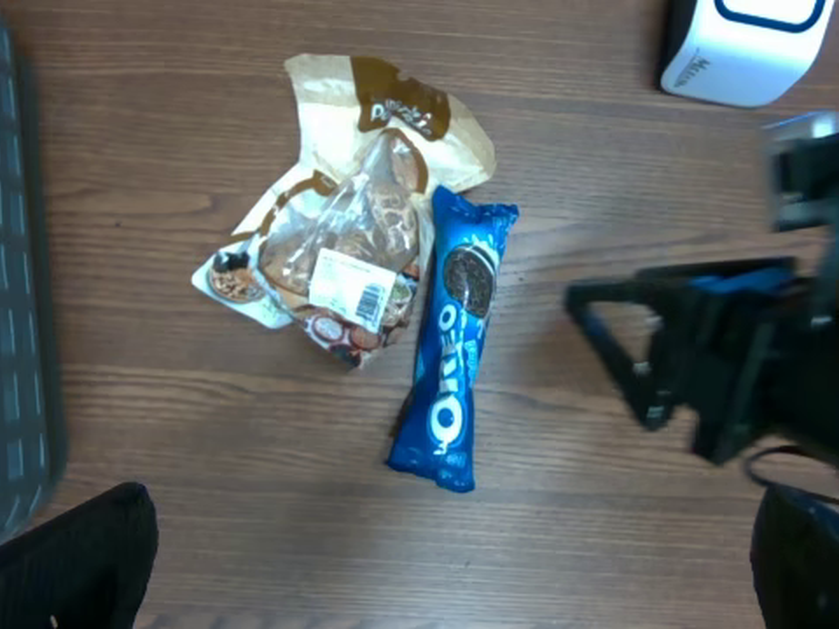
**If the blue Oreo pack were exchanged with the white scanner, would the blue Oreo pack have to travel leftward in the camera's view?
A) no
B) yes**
A

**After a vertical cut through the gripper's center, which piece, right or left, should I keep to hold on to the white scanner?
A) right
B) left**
A

